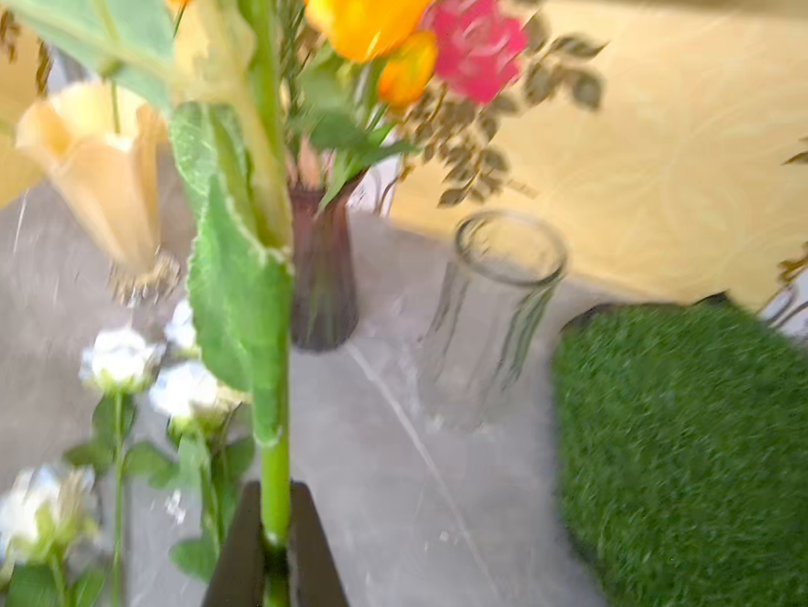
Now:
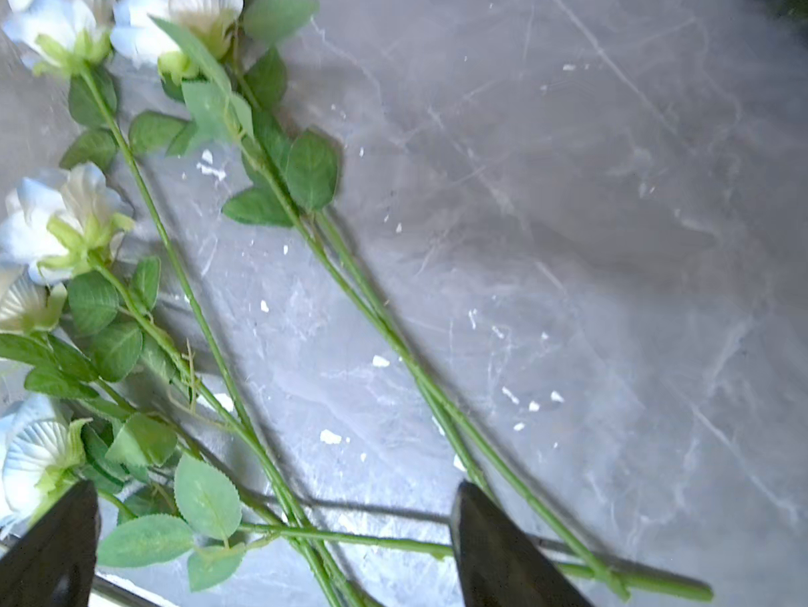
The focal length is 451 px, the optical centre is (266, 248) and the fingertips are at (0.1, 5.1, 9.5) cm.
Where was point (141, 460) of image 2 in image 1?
out of view
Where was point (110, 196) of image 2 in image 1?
[90, 500]
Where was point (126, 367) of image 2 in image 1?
out of view
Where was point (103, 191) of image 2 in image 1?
[87, 494]
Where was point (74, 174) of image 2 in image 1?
[75, 473]
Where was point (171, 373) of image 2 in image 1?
out of view
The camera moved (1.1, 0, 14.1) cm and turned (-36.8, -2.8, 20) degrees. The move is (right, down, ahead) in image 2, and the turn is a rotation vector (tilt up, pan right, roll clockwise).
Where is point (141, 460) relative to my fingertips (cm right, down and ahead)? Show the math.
In image 1: out of view, so can't triangulate
Depth ≈ 26.0 cm
Right of the camera ≈ -7.3 cm
Down from the camera ≈ 11.4 cm
From the fingertips = (right, down, depth) − fingertips = (-7.3, 11.4, 26.0) − (0.1, 5.1, 9.5) = (-7.4, 6.3, 16.5) cm
Between the fingers? no
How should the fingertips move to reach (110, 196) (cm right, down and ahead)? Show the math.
In image 1: (90, 500)
Lens distortion: small, but non-square pixels can throw off triangulation
Depth ≈ 32.4 cm
Right of the camera ≈ -11.3 cm
Down from the camera ≈ -3.5 cm
From the fingertips = (right, down, depth) − fingertips = (-11.3, -3.5, 32.4) − (0.1, 5.1, 9.5) = (-11.4, -8.6, 22.9) cm
Between the fingers? no
